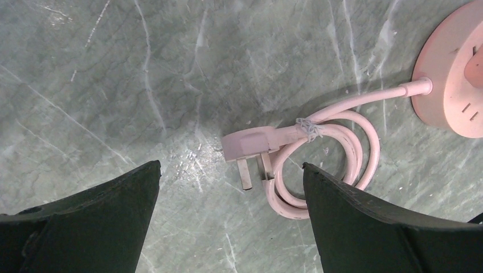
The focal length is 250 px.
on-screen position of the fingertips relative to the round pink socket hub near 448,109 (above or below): below
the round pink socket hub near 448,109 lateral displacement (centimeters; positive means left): -15.6
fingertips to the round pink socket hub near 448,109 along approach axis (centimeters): 4.8
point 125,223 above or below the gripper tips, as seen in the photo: below
